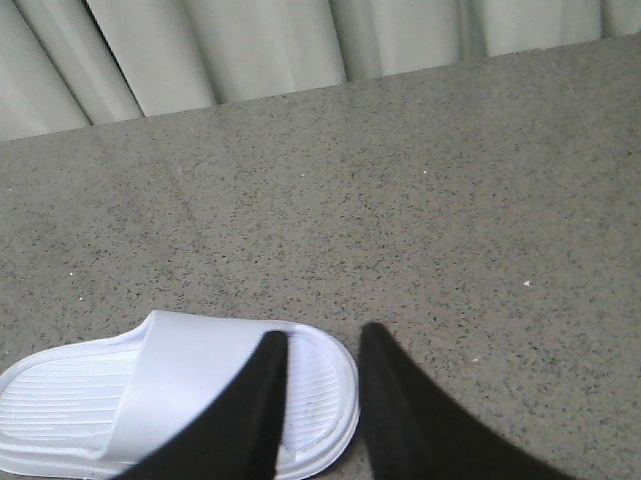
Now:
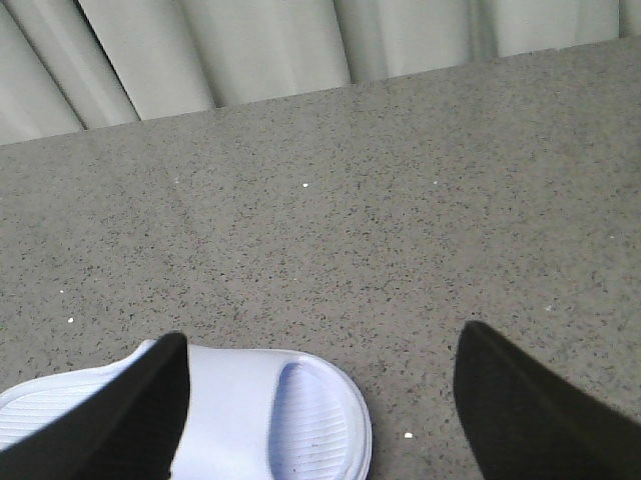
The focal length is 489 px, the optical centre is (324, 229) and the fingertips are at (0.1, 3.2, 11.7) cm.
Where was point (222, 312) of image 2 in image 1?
[224, 290]
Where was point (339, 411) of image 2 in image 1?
[331, 372]
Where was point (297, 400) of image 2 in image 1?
[294, 365]
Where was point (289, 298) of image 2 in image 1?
[287, 277]
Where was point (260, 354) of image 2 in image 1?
[260, 323]
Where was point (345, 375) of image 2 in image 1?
[338, 343]
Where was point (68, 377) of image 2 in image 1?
[80, 347]
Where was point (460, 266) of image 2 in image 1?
[446, 247]
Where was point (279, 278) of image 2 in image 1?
[278, 259]
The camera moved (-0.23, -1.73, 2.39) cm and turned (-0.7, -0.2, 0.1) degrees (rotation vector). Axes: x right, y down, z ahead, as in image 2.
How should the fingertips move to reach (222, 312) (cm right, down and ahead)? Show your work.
In image 1: (224, 290)
Lens distortion: small
Without the rotation = (224, 290) rotated by (0.7, 0.2, -0.1) degrees = (226, 284)
Shift in y = 284 - 312 = -28 px
Pixels from centre = 284 - 229 = 55 px
Depth = (focal length * move down - pixels from centre * move ahead) / shift = (489 * (-1.73) - 55 * 2.39) / (-28) = (-845.97 - 131.45) / (-28) = -977.42 / (-28) = 34.9 cm
Right of the camera = (x - centre x) * depth / focal length = (222 - 324) * 34.9 / 489 = -7.3 cm
Down from the camera = (y - centre y) * depth / focal length = (312 - 229) * 34.9 / 489 = 5.9 cm
From the fingertips = (right, down, depth) - fingertips = (-7.3, 5.9, 34.9) - (0.1, 3.2, 11.7) = (-7.4, 2.7, 23.2) cm
Between the fingers? no
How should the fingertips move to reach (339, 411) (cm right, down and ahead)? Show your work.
In image 1: (331, 372)
Lens distortion: small
Without the rotation = (331, 372) rotated by (0.7, 0.2, -0.1) degrees = (333, 366)
Shift in y = 366 - 411 = -45 px
Pixels from centre = 366 - 229 = 137 px
Depth = (focal length * move down - pixels from centre * move ahead) / shift = (489 * (-1.73) - 137 * 2.39) / (-45) = (-845.97 - 327.43) / (-45) = -1173.4 / (-45) = 26.1 cm
Right of the camera = (x - centre x) * depth / focal length = (339 - 324) * 26.1 / 489 = 0.8 cm
Down from the camera = (y - centre y) * depth / focal length = (411 - 229) * 26.1 / 489 = 9.7 cm
From the fingertips = (right, down, depth) - fingertips = (0.8, 9.7, 26.1) - (0.1, 3.2, 11.7) = (0.7, 6.5, 14.4) cm
Between the fingers? no
